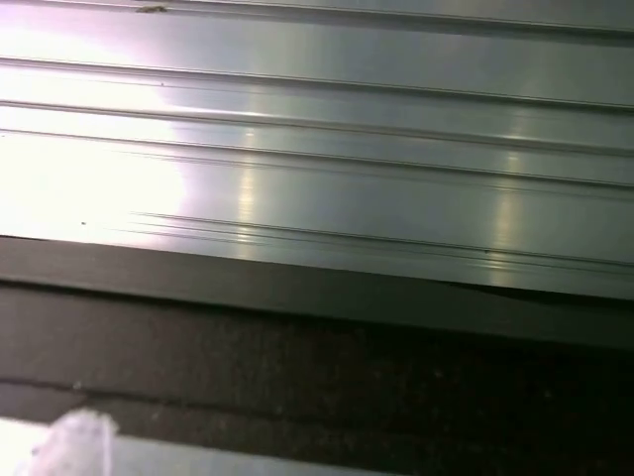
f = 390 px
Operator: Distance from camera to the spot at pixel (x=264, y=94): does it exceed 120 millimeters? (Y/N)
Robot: Y.
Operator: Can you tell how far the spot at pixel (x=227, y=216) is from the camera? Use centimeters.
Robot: 23.9 centimeters from the camera.
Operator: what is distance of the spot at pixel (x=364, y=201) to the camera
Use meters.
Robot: Looks like 0.231 meters.
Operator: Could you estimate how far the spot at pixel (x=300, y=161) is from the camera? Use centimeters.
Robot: Estimated at 22.8 centimeters.
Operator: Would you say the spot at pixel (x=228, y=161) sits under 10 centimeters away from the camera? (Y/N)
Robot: N.
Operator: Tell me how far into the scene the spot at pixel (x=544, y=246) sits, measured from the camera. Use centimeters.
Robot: About 22.9 centimeters from the camera.
